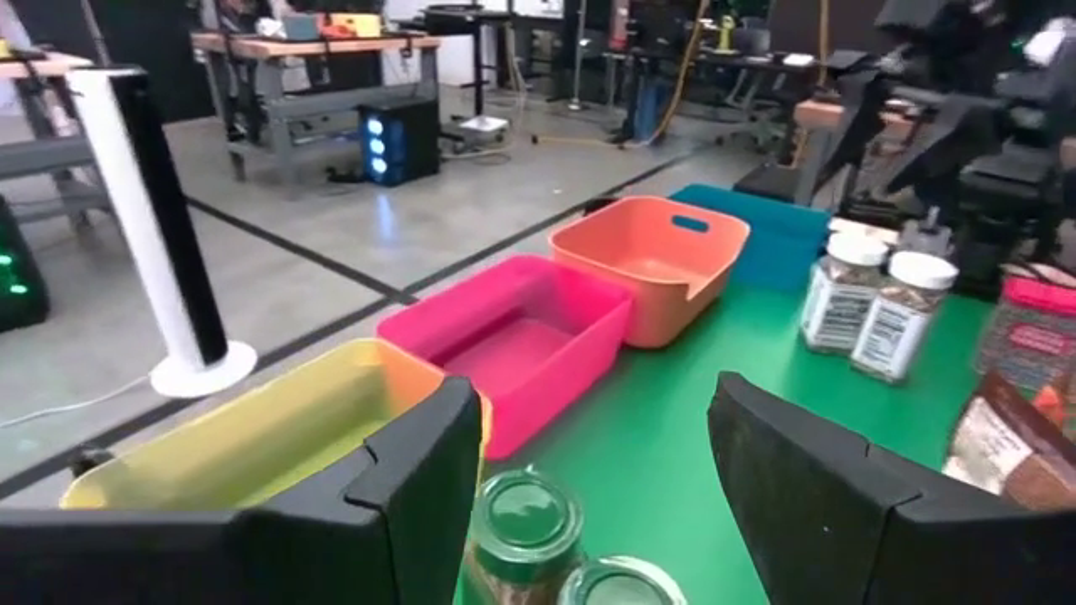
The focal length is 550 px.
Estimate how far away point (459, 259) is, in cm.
266.9
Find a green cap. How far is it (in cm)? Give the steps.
Pixel: (617, 580)
Opposite edges: (567, 580), (671, 580)
Size in the image = 671 - 567 = 104 px
True size ≈ 3.7 cm
Distance from the camera = focal length × true size / size in the image = 550 × 3.7 / 104 = 19.6 cm
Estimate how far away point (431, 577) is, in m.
0.074
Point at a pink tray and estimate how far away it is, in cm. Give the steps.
Pixel: (522, 328)
Opposite edges: (471, 278), (577, 397)
Size in the image = √((577 - 471)² + (397 - 278)²) = 159 px
True size ≈ 14.0 cm
Distance from the camera = focal length × true size / size in the image = 550 × 14.0 / 159 = 48.4 cm
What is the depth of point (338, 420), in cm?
38.0
